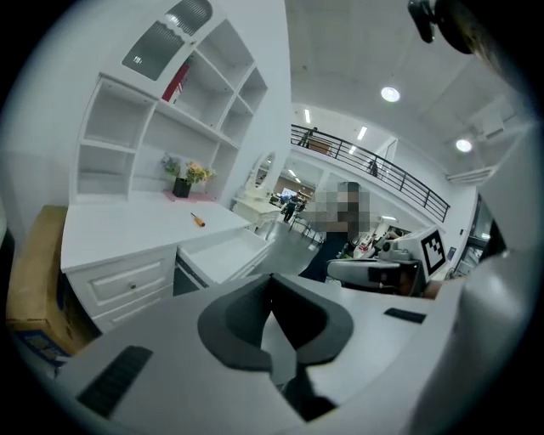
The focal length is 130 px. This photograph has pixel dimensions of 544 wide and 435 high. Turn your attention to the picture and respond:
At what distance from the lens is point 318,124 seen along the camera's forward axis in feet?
14.754

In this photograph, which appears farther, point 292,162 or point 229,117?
point 292,162

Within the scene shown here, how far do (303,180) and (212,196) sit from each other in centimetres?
413.7

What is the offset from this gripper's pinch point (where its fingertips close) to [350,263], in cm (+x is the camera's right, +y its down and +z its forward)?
(9.9, 1.2, 3.9)

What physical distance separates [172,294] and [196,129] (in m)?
1.057

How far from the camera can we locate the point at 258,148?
162.7 centimetres

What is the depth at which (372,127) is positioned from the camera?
3.505 meters

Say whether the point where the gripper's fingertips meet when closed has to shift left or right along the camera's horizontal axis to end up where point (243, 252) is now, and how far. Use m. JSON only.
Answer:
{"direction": "left", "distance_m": 0.182}

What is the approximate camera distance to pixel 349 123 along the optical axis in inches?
159.11

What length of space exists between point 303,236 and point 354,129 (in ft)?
15.652

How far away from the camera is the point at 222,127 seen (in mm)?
982

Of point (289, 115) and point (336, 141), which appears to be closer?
point (289, 115)

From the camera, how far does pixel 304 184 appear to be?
4.688 m

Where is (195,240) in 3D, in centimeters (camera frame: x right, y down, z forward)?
(-33.5, 11.6, 51.6)

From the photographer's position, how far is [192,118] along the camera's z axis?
1.761 feet

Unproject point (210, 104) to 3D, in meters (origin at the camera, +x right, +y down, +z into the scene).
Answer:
(-0.440, -0.814, 0.712)

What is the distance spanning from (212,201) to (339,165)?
4.231 m

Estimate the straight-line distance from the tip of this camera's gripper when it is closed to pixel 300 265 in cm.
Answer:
239.0

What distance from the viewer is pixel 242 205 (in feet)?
5.350

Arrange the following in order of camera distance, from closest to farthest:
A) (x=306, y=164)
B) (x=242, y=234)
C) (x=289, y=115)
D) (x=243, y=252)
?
(x=243, y=252) < (x=242, y=234) < (x=289, y=115) < (x=306, y=164)

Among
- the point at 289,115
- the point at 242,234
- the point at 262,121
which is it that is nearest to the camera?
the point at 242,234

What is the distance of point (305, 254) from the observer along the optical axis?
2838mm

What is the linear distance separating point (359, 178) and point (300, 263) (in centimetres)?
348.6

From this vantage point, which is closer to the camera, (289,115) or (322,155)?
(289,115)

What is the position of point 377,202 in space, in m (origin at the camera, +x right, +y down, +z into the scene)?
(3.666, -0.418, 3.622)

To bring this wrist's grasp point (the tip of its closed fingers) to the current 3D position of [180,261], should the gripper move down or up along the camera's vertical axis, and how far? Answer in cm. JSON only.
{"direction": "down", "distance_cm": 14.3}

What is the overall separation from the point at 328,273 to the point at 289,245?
2866mm
